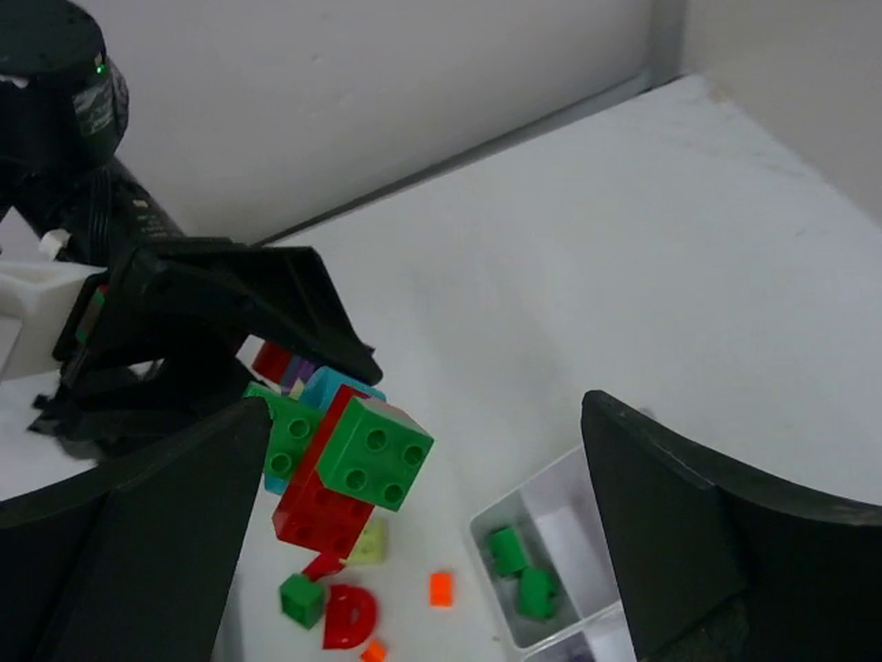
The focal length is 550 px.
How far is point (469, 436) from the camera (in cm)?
51.4
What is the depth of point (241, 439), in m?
0.130
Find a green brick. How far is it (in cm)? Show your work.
Position in the image: (375, 454)
Edge pixels: (333, 434), (416, 473)
Size in the image = sqrt((416 - 333)^2 + (473 - 434)^2) = 92 px
Physical size: about 3.5 cm
Distance from the camera = focal length * physical size / size in the image = 550 * 3.5 / 92 = 20.9 cm
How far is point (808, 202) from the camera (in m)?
0.564
